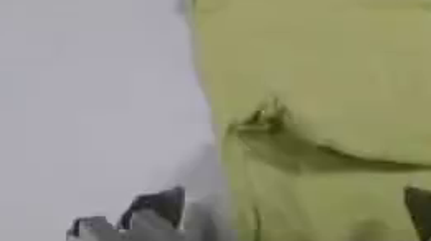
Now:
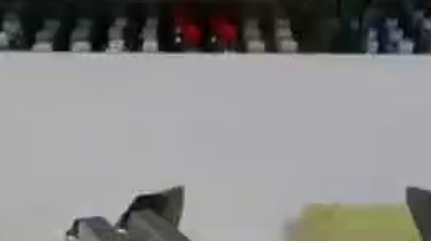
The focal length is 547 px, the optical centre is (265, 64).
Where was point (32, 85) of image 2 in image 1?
out of view
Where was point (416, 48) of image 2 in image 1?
out of view
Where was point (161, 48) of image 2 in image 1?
out of view
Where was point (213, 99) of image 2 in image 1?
out of view
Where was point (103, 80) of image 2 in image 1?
out of view
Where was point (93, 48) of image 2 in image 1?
out of view
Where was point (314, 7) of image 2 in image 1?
out of view
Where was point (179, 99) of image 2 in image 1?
out of view
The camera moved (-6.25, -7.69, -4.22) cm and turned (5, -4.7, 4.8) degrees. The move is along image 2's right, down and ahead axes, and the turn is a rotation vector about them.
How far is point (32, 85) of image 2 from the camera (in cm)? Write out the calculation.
Match in image 1: out of view, so can't triangulate
Depth ≈ 51.7 cm
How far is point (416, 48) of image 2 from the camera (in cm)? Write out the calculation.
Match in image 1: out of view, so can't triangulate
Depth ≈ 125.9 cm
